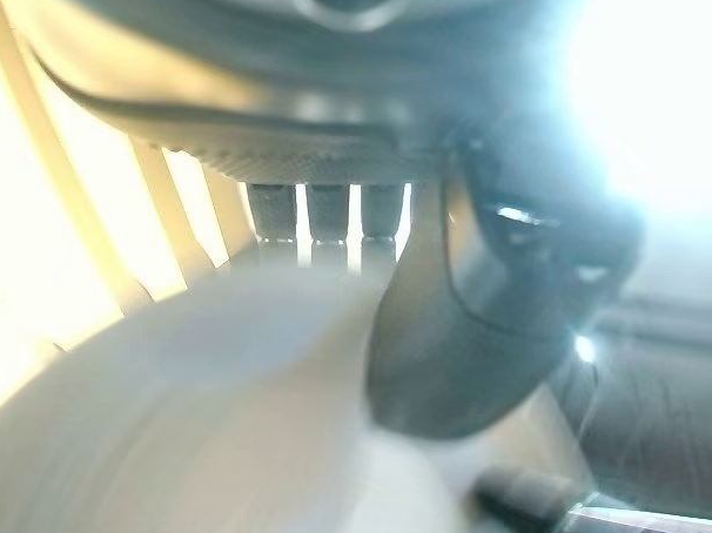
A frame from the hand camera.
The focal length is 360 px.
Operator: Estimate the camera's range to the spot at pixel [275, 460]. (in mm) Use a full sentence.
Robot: From the lens, the spot at pixel [275, 460] is about 72 millimetres away.
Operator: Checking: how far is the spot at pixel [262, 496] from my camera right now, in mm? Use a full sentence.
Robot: The spot at pixel [262, 496] lies at roughly 67 millimetres from the camera.
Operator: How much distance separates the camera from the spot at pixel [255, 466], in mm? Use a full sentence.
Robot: The camera sees the spot at pixel [255, 466] at a depth of 73 millimetres.
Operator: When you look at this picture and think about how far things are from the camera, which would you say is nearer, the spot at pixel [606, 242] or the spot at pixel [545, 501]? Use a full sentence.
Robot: Between the spot at pixel [545, 501] and the spot at pixel [606, 242], the nearer to the camera turns out to be the spot at pixel [545, 501].
